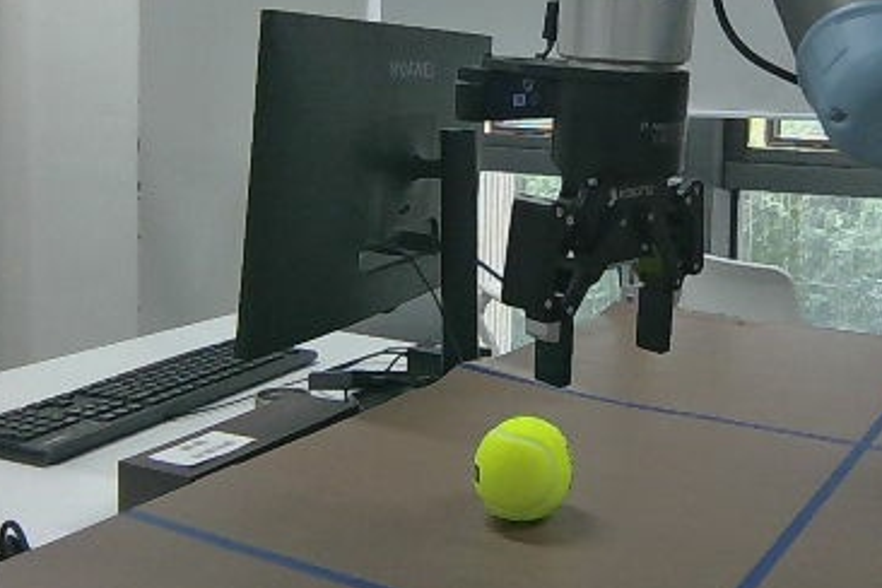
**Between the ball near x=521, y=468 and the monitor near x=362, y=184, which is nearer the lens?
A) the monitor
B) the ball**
B

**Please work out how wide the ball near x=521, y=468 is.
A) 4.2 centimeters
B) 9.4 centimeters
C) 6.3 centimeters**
C

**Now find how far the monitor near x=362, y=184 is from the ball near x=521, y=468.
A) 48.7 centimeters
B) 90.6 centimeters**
A

